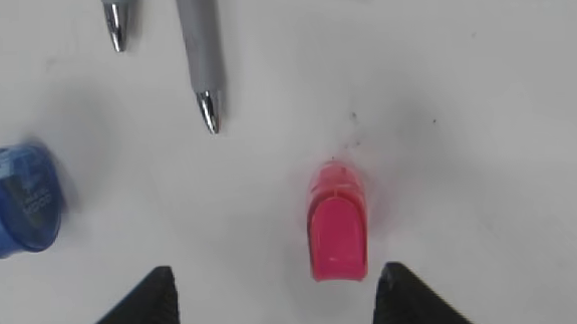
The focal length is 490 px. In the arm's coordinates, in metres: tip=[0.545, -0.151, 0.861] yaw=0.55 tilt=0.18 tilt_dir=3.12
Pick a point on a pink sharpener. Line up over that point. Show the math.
Pink sharpener: at (337, 230)
Where the gripper would land: (297, 180)
Error right in the image ≈ 0.016 m
Error up in the image ≈ -0.003 m
Image right, in the arm's axes = (cos(yaw), sin(yaw)) = (cos(0.55), sin(0.55)) = (0.853, 0.523)
Image up, in the arm's axes = (-sin(yaw), cos(yaw)) = (-0.523, 0.853)
Move = error right × image right + error up × image up = 0.016 × (0.853, 0.523) + (-0.003) × (-0.523, 0.853) = (0.015, 0.006) m
Goal = tip + move = (0.545, -0.151) + (0.015, 0.006) = (0.560, -0.145) m
Distance to move = √(0.015² + 0.006²) = 0.016 m
Lined up before moving (within 0.02 m)? 0.016 < 0.02, so yes
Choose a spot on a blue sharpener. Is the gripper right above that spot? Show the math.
Blue sharpener: at (11, 201)
Where the gripper would land: (297, 180)
Error right in the image ≈ -0.097 m
Error up in the image ≈ -0.001 m
Image right, in the arm's axes = (cos(yaw), sin(yaw)) = (cos(0.55), sin(0.55)) = (0.853, 0.523)
Image up, in the arm's axes = (-sin(yaw), cos(yaw)) = (-0.523, 0.853)
Move = error right × image right + error up × image up = -0.097 × (0.853, 0.523) + (-0.001) × (-0.523, 0.853) = (-0.082, -0.052) m
Goal = tip + move = (0.545, -0.151) + (-0.082, -0.052) = (0.463, -0.203) m
Distance to move = √((-0.082)² + (-0.052)²) = 0.097 m
Lined up (within 0.02 m)? 0.097 ≥ 0.02, so no
